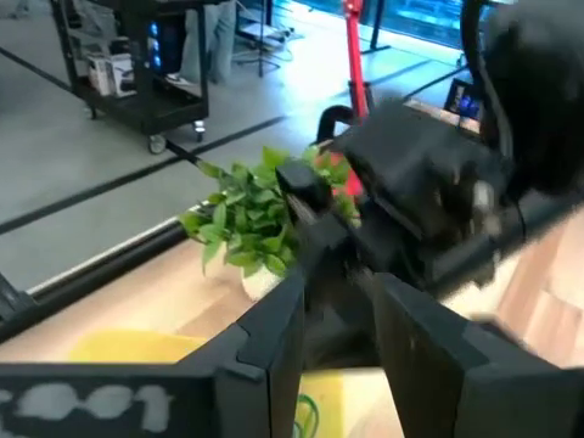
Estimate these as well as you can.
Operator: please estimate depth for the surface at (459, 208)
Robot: about 6.0 inches
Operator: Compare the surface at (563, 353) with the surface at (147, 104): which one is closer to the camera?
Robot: the surface at (563, 353)
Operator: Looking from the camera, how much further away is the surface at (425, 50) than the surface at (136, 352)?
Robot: about 165.1 inches
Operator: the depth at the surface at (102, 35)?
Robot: about 94.1 inches
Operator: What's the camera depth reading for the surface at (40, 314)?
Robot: about 14.2 inches
